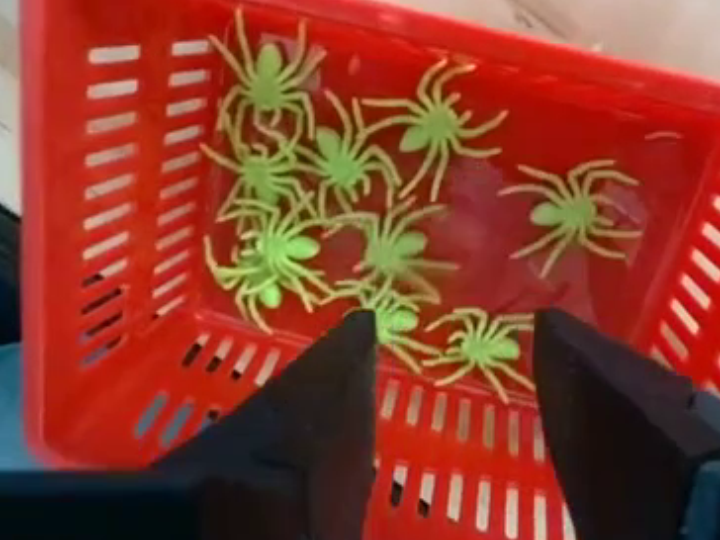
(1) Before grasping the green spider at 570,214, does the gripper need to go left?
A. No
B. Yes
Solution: A
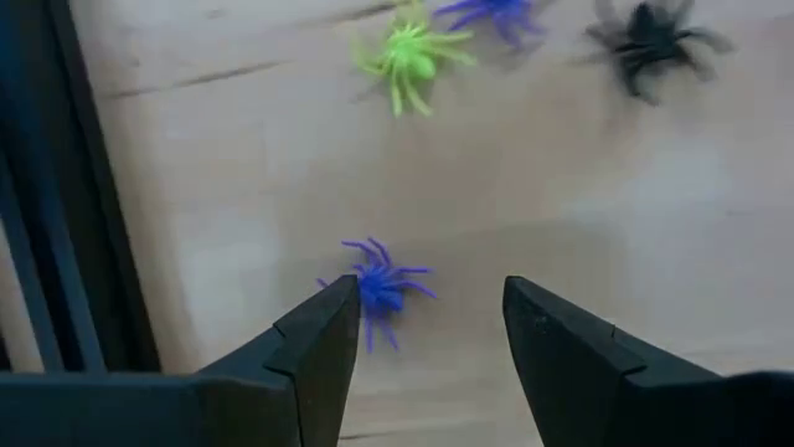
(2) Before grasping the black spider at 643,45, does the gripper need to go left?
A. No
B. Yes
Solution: A
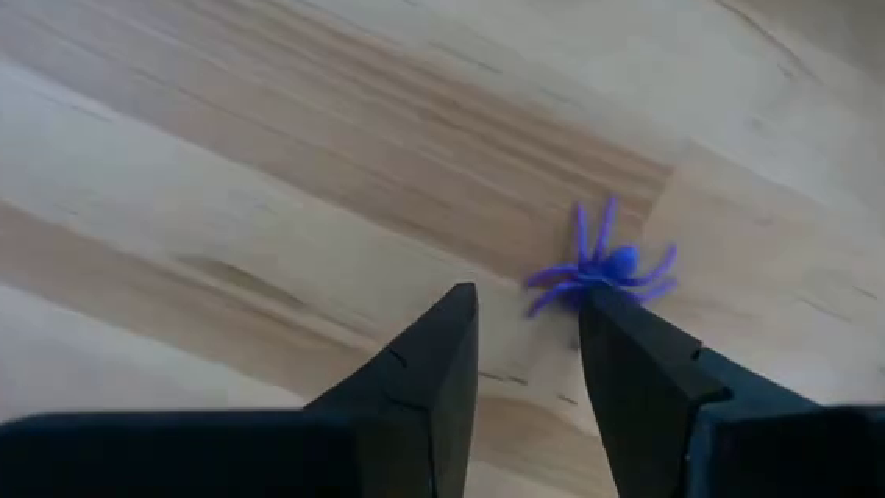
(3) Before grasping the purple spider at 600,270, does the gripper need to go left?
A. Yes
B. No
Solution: B
